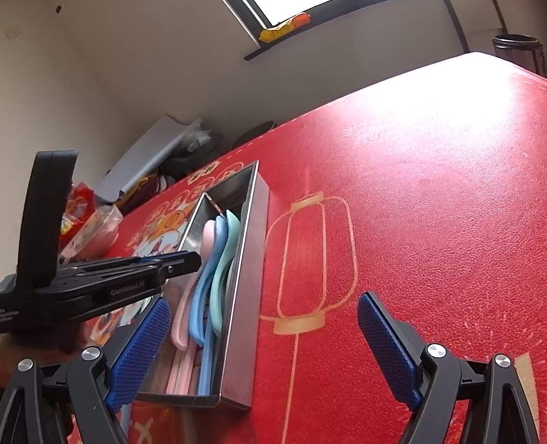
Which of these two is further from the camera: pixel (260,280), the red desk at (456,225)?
pixel (260,280)
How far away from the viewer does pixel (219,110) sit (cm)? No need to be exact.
about 123 centimetres
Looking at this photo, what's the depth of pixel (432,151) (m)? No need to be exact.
about 0.22 metres
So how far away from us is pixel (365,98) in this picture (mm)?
about 420 millimetres
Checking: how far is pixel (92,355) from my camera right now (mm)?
about 62 millimetres
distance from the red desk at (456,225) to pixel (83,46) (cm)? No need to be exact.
about 183 centimetres
